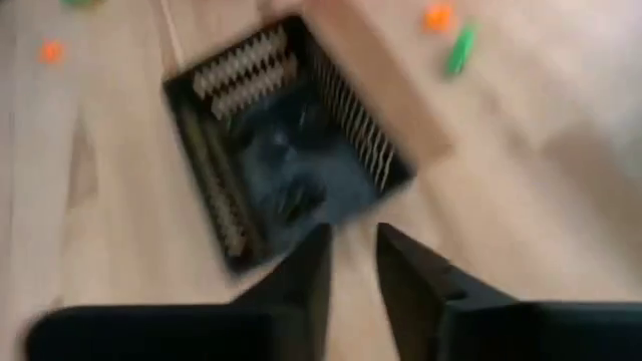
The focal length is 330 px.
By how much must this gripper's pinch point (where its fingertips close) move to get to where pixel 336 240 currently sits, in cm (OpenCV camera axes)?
(-0.4, 2.1, 10.9)

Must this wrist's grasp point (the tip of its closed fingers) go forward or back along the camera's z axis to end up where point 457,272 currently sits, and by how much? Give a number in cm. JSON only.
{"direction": "back", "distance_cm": 3.9}

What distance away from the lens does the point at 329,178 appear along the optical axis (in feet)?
0.76

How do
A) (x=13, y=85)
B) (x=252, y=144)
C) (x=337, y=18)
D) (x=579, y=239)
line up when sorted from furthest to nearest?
(x=13, y=85)
(x=337, y=18)
(x=252, y=144)
(x=579, y=239)

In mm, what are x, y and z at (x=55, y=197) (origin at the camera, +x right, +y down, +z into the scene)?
(-235, 14, 278)

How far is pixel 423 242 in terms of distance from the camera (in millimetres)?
206

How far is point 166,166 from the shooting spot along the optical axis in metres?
0.27

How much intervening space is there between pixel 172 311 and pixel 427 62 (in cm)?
26.3

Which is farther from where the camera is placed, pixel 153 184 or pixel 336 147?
pixel 153 184

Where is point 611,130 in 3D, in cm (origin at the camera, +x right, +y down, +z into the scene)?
(18.4, -3.2, 20.9)

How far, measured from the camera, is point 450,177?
218mm

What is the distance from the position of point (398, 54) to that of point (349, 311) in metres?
0.20

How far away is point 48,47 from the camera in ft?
1.17

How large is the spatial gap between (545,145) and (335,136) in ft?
0.46

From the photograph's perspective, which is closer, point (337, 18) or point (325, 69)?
point (325, 69)

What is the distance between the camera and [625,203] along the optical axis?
192 mm

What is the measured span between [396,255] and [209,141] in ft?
0.65

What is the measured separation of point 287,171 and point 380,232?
0.500ft

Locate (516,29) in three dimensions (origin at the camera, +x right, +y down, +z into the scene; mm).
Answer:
(147, -117, 251)

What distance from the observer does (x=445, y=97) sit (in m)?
0.24

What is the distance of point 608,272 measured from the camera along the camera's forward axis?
180 mm

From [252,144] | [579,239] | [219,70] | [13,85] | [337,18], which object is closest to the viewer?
[579,239]

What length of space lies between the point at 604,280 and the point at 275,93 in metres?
0.25

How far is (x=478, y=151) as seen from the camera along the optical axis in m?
0.22

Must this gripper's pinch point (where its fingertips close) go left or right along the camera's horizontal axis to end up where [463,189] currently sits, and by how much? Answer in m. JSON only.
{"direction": "right", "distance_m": 0.079}

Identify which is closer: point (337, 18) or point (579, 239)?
point (579, 239)

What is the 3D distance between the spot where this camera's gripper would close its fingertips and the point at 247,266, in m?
0.09
